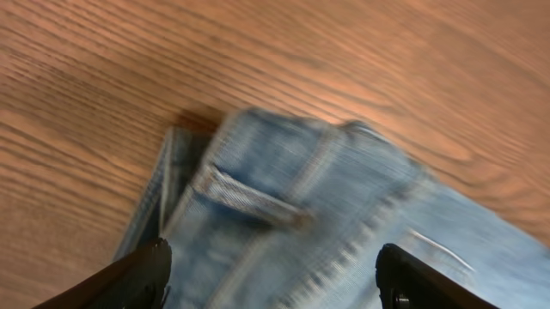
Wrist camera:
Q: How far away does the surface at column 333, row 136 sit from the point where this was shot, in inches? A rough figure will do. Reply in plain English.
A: The distance from the camera to the surface at column 333, row 136 is 8 in.
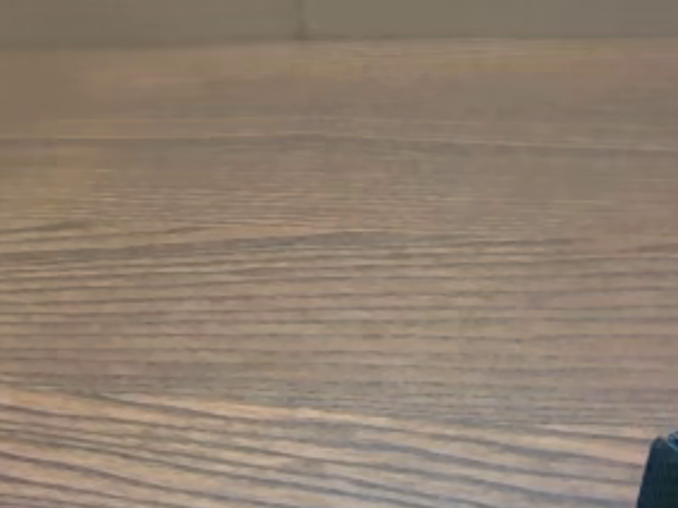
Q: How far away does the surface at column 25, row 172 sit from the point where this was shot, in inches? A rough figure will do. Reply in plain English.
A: The distance from the camera to the surface at column 25, row 172 is 19 in.
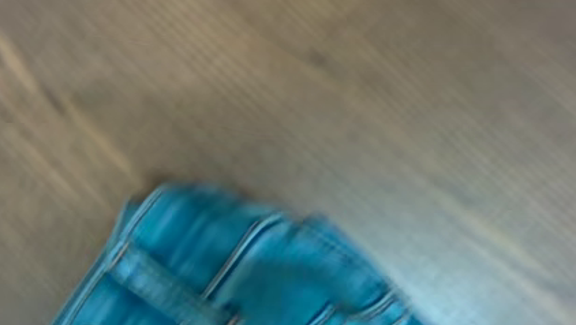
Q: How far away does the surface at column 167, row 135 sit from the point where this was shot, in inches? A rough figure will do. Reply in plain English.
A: The distance from the camera to the surface at column 167, row 135 is 10 in.
